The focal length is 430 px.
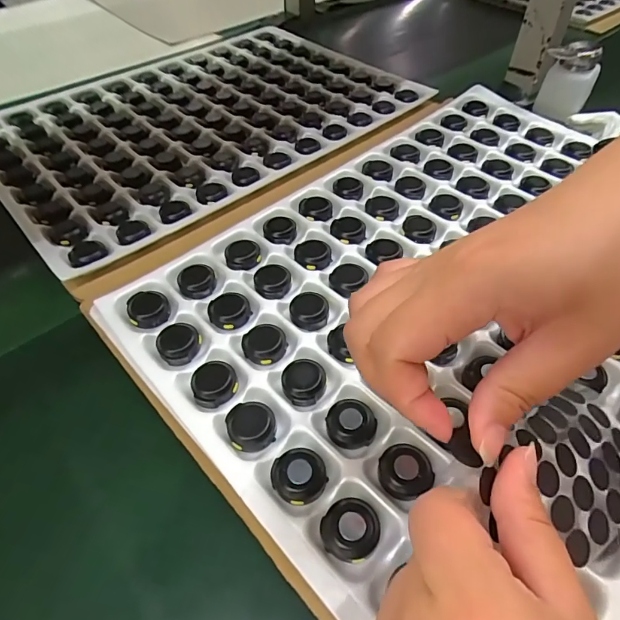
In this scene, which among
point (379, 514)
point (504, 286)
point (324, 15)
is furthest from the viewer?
point (324, 15)

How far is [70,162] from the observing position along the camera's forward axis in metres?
0.480

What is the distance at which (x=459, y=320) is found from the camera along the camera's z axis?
0.492 feet

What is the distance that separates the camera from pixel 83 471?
264 mm

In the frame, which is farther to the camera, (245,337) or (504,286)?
(245,337)

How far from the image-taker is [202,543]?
243 mm

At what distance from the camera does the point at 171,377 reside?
0.943ft

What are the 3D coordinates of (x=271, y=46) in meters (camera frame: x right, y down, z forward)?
(-0.060, -0.413, 0.682)

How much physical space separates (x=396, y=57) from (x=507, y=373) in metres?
0.842

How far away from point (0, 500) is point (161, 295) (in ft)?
0.525

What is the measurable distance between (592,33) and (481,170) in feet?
1.885

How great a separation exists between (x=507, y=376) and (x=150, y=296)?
0.858ft

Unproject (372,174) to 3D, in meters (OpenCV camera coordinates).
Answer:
(0.063, -0.136, 0.435)

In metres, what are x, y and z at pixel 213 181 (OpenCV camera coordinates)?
(-0.100, -0.134, 0.453)

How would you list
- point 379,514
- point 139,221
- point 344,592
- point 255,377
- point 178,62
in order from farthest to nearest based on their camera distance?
1. point 178,62
2. point 139,221
3. point 255,377
4. point 379,514
5. point 344,592

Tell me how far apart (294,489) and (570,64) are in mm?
543

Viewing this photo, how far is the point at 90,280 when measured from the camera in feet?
1.232

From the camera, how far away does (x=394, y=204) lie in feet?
1.316

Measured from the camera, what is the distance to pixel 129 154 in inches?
19.28

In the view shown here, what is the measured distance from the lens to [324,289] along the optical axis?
335 millimetres

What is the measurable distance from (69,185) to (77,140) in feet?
0.303

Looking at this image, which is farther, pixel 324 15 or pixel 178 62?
pixel 324 15

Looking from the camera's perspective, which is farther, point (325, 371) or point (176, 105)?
point (176, 105)
